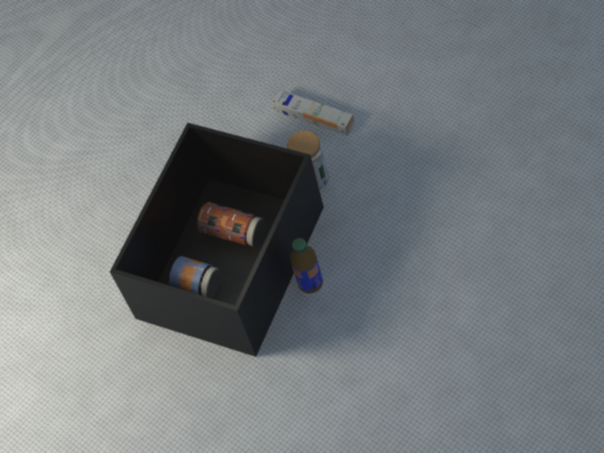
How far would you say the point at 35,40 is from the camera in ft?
11.72

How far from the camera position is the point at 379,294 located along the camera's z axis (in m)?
3.04

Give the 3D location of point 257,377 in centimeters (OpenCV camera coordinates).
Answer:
(-9.5, 32.5, 298.5)

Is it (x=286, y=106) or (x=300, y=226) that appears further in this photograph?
(x=286, y=106)

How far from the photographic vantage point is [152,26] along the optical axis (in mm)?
3538

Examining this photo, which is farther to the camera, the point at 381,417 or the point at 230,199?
the point at 230,199

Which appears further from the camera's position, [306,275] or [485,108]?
[485,108]

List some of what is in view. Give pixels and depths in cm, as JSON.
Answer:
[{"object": "box", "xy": [313, 112], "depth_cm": 328.0}, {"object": "jar", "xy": [230, 224], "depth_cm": 311.1}]

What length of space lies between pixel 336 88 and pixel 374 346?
0.70m

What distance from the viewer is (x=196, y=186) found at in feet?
10.53

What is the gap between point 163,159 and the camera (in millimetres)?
3318

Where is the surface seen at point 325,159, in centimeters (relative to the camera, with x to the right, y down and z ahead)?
(5.3, -15.2, 315.3)

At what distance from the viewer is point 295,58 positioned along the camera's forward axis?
3416mm

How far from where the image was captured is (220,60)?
3.45 metres

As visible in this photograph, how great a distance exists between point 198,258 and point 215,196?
167 millimetres

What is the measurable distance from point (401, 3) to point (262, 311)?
3.105 feet

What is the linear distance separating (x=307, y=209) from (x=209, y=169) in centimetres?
28.8

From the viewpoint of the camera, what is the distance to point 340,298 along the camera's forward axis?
3053mm
